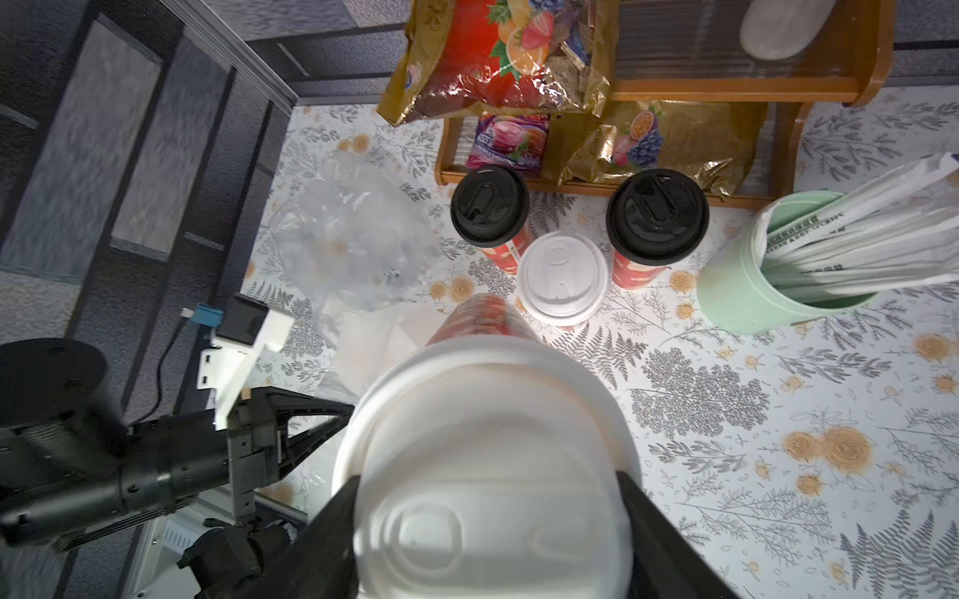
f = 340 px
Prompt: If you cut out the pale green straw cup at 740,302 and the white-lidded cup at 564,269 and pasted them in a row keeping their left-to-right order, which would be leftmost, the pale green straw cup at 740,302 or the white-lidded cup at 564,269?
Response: The white-lidded cup

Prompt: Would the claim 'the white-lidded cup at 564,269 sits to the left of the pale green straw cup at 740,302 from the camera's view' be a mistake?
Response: No

